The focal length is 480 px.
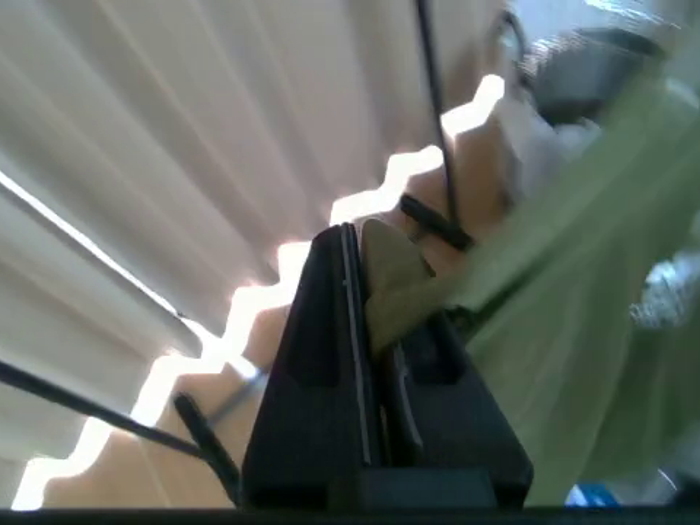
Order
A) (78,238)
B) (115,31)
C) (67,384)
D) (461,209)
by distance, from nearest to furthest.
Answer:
(115,31), (78,238), (67,384), (461,209)

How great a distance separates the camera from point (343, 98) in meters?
1.026

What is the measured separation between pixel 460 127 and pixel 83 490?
132.9 centimetres

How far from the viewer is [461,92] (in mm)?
1276

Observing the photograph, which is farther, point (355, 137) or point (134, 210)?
point (355, 137)

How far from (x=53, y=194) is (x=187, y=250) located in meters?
0.314

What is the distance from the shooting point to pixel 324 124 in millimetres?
1058

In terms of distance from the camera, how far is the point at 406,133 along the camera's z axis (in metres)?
1.208

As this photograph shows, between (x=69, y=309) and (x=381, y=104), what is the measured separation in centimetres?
80.1

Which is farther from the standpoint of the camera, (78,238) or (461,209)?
(461,209)

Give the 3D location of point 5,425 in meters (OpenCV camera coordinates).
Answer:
(-0.730, 0.345, 0.963)

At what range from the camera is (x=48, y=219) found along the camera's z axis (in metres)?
0.755

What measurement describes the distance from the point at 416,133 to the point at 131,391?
3.123 feet

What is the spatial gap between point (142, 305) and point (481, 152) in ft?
3.063

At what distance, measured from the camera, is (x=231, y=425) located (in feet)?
3.585

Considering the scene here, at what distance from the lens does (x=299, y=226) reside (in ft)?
3.936

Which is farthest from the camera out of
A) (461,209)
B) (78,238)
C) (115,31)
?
(461,209)

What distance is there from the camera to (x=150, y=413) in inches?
45.26

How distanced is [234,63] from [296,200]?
37.3 centimetres

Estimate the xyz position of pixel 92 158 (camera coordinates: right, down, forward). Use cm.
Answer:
(-42.9, -17.4, 76.9)

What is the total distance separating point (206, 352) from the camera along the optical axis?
1.190m

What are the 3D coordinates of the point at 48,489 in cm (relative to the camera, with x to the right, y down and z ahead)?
(-73.2, 55.2, 111.3)

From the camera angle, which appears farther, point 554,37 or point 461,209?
point 461,209
